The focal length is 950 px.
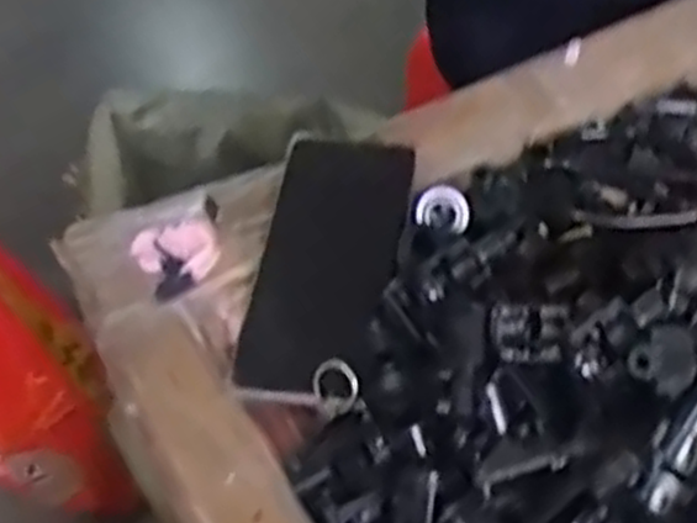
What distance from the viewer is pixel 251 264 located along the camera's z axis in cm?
52.9

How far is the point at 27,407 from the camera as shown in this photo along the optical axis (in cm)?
99.7

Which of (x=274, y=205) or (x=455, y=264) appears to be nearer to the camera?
(x=455, y=264)

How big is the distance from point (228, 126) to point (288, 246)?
1.476 feet

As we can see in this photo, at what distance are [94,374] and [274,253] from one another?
627mm

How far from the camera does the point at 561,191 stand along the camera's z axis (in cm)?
52.4

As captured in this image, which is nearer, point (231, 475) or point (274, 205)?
point (231, 475)

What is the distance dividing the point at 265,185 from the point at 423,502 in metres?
0.233

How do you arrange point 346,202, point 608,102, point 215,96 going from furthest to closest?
1. point 215,96
2. point 608,102
3. point 346,202

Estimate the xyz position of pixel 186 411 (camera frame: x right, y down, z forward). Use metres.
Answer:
(-0.077, 0.072, 0.472)

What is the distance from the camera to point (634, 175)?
0.538 meters

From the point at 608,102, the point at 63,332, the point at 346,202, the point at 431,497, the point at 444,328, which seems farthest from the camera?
the point at 63,332

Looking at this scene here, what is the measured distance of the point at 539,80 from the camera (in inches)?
23.29

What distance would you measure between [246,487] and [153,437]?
6.2 centimetres

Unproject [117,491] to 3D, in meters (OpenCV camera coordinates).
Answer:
(-0.286, 0.287, 1.235)

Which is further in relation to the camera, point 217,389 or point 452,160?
point 452,160

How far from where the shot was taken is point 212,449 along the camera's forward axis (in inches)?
17.95

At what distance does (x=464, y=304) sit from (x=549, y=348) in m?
0.045

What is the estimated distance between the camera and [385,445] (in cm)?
41.5

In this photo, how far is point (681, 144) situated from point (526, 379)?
20.7cm

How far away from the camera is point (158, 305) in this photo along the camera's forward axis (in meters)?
0.525

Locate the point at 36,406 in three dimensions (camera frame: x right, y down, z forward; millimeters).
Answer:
(-313, 146, 1003)

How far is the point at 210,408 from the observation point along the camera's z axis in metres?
0.467
